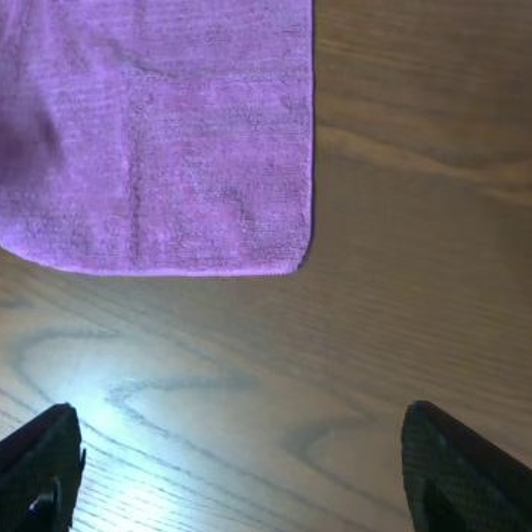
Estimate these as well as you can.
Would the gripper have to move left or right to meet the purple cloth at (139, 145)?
left
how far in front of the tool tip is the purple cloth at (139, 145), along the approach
31.5 centimetres
